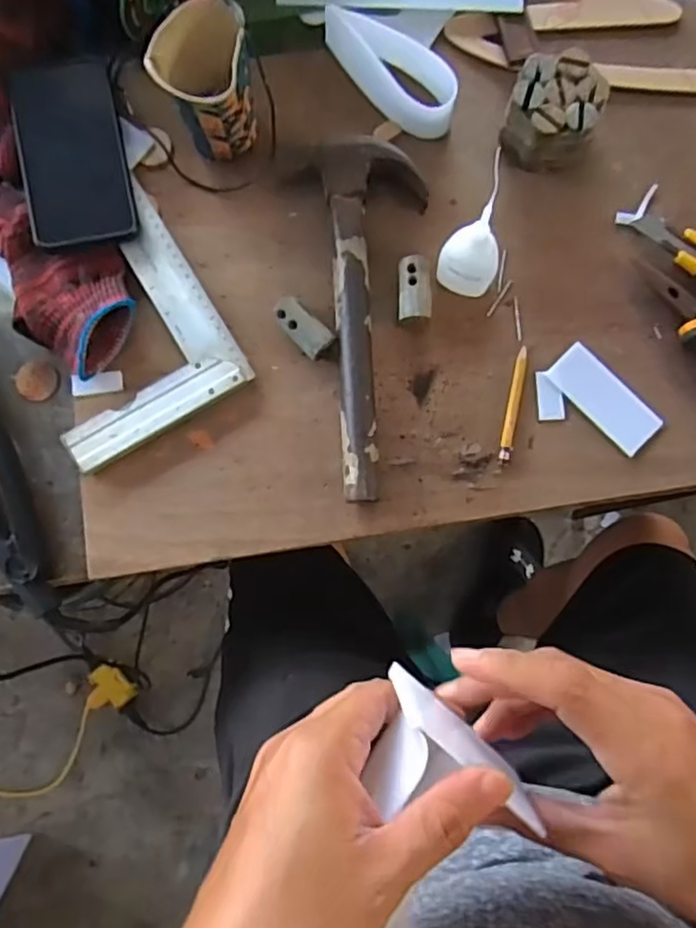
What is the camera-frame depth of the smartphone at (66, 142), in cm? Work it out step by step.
Opposite edges: (55, 64), (88, 244)
Actual size across the view ≈ 14.7 cm
Apparent size = √((88 - 55)² + (244 - 64)²) = 183 px
Focal length ≈ 660 px
Distance = focal length · actual size / apparent size = 660 · 14.7 / 183 = 53.0 cm
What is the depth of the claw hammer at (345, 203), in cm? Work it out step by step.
Opposite edges: (299, 145), (373, 502)
Actual size across the view ≈ 28.4 cm
Apparent size = √((373 - 299)² + (502 - 145)²) = 365 px
Distance = focal length · actual size / apparent size = 660 · 28.4 / 365 = 51.4 cm
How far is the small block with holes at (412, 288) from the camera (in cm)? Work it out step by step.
Opposite edges: (414, 255), (414, 320)
Actual size across the view ≈ 5.2 cm
Apparent size = 320 - 255 = 65 px
Distance = focal length · actual size / apparent size = 660 · 5.2 / 65 = 52.8 cm
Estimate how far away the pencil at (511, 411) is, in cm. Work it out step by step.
Opposite edges: (524, 345), (502, 463)
Actual size across the view ≈ 9.4 cm
Apparent size = √((524 - 502)² + (463 - 345)²) = 120 px
Distance = focal length · actual size / apparent size = 660 · 9.4 / 120 = 51.7 cm
